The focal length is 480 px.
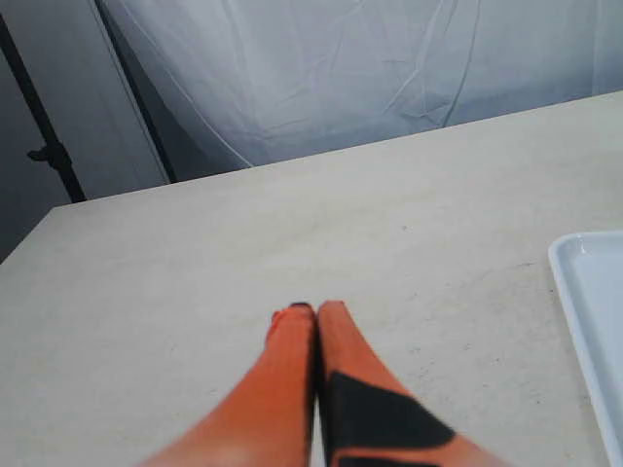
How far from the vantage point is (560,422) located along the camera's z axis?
295 mm

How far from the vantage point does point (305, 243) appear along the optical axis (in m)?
0.520

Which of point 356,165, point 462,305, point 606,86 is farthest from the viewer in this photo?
point 606,86

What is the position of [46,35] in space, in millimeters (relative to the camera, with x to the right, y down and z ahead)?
(-432, -289, 793)

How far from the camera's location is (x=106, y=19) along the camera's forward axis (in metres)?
0.739

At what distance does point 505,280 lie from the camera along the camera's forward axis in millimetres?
410

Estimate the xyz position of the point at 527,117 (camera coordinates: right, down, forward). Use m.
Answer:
(0.307, -0.134, 0.682)

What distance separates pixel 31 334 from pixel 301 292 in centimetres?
26.9

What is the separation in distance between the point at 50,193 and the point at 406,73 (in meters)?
0.805

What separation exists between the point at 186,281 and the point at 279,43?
39.7cm

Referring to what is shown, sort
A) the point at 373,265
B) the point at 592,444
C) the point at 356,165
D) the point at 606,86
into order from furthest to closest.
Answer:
the point at 606,86 → the point at 356,165 → the point at 373,265 → the point at 592,444

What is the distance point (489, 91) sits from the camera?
748 mm

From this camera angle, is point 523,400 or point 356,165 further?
point 356,165

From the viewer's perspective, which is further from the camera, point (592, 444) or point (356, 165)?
point (356, 165)

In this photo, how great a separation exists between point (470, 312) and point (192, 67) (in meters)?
0.560

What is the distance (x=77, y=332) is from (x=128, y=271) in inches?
3.61

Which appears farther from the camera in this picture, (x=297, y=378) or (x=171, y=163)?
(x=171, y=163)

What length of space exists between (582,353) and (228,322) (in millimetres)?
278

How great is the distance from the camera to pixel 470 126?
0.694m

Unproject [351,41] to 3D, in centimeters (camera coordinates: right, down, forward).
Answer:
(6.3, -25.3, 71.4)

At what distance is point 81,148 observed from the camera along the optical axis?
92.9cm

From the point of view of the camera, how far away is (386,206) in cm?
55.1

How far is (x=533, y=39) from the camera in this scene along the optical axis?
708mm
